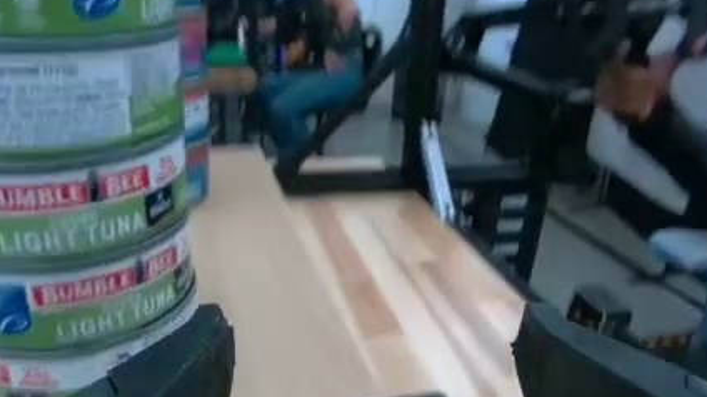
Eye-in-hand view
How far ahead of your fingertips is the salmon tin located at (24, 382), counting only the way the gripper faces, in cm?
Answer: About 5.6 cm, forward only.
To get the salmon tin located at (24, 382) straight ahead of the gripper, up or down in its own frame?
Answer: Move the gripper down.
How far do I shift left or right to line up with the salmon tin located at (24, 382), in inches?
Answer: Roughly 4.4 in left.
